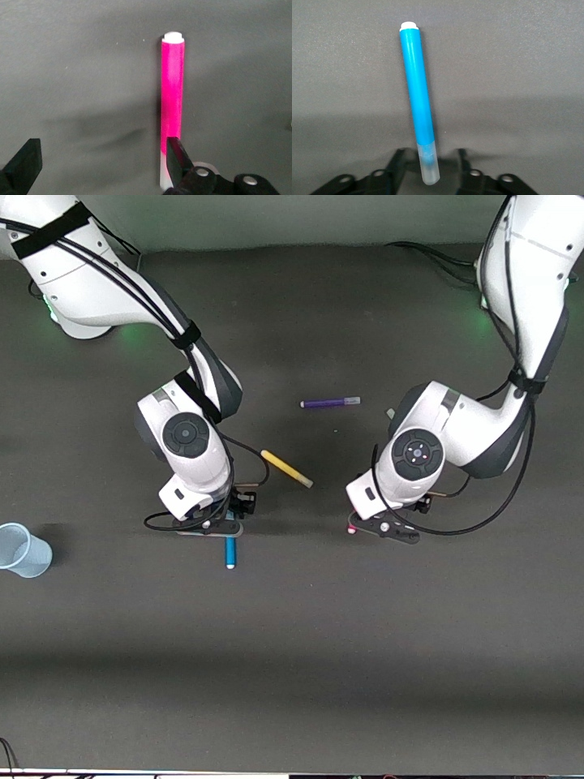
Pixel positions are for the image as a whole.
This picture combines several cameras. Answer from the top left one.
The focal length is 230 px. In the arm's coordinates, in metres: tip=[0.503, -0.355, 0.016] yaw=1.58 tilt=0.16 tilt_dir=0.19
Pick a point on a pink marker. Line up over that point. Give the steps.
Pink marker: pixel (172, 100)
Spot straight below the gripper: (105, 137)
Error right in the image ≈ 0.051 m
Error up in the image ≈ 0.035 m
Image right, in the arm's axes = (cos(yaw), sin(yaw)) = (cos(1.58), sin(1.58)) = (-0.009, 1.000)
Image up, in the arm's axes = (-sin(yaw), cos(yaw)) = (-1.000, -0.009)
Move = error right × image right + error up × image up = 0.051 × (-0.009, 1.000) + 0.035 × (-1.000, -0.009) = (-0.035, 0.051) m
Target = tip + move = (0.503, -0.355) + (-0.035, 0.051) = (0.468, -0.304) m
Length of the move = √((-0.035)² + 0.051²) = 0.062 m
Lined up already (within 0.02 m)? 0.062 ≥ 0.02, so no
